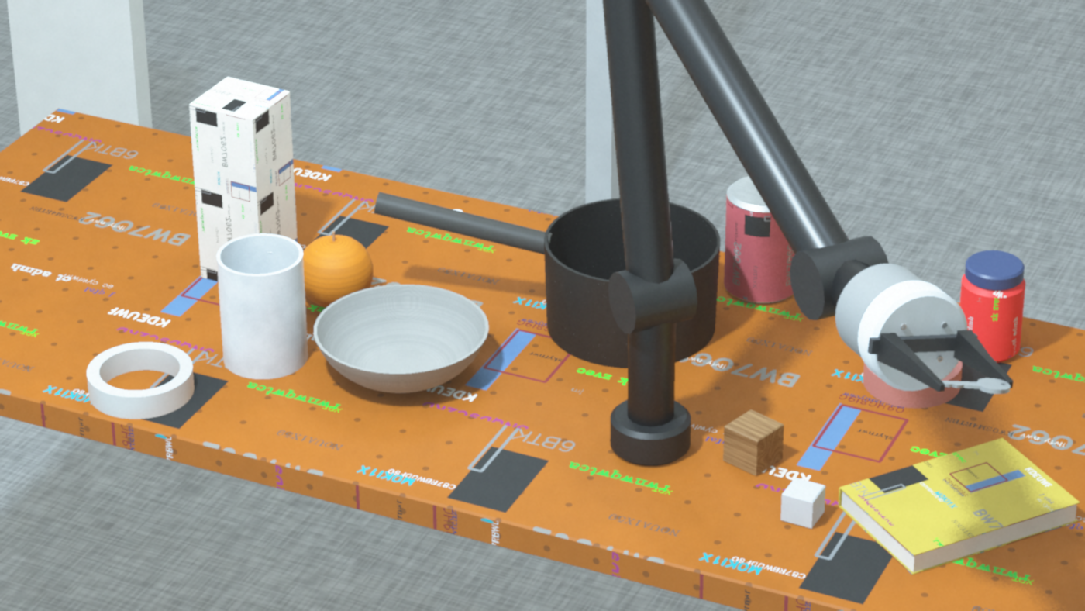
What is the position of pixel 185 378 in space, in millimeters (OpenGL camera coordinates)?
(-334, -68, -2839)

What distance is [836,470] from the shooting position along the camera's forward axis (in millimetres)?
2745

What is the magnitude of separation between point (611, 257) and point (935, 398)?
377 mm

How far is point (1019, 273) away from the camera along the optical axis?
2.863 meters

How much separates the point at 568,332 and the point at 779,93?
2250 mm

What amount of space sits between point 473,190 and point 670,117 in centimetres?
40.9

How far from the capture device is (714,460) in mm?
2759

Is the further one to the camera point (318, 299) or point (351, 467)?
point (318, 299)

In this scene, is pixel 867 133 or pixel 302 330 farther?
pixel 867 133

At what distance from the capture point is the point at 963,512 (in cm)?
265.0

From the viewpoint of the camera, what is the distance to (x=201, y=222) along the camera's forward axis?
9.899 ft

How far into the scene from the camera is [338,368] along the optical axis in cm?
283.3

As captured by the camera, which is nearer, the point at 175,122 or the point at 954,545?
the point at 954,545

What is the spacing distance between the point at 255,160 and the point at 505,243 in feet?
0.842

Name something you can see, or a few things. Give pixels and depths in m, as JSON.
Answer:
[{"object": "block", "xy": [803, 502], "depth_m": 2.654}]

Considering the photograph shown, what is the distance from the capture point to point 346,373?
2827 millimetres

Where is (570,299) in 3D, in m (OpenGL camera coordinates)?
(0.026, 0.006, -2.888)

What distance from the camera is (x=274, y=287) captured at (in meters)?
2.837
